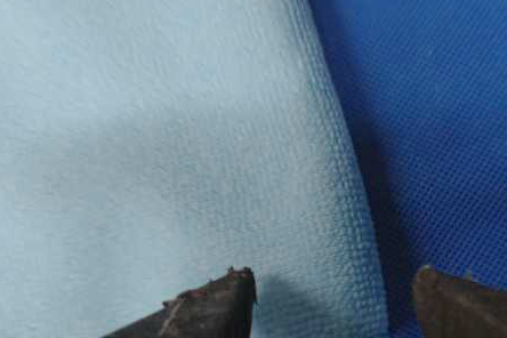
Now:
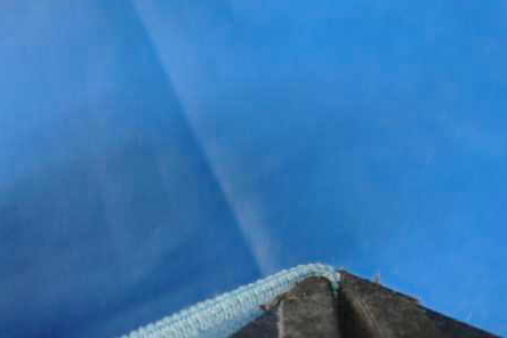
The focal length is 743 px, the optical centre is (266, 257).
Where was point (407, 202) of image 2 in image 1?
out of view
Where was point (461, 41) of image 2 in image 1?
out of view
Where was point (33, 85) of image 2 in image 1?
out of view
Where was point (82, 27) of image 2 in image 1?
out of view
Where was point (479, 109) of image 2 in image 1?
out of view
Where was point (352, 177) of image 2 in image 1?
out of view
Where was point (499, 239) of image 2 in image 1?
out of view
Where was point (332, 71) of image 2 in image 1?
out of view
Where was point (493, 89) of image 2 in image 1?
out of view
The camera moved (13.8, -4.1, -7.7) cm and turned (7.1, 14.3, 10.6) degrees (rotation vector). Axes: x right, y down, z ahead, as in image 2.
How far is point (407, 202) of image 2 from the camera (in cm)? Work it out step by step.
In image 1: out of view, so can't triangulate
Depth by eye ≈ 30.3 cm
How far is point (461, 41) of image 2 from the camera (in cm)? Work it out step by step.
In image 1: out of view, so can't triangulate
Depth by eye ≈ 32.2 cm
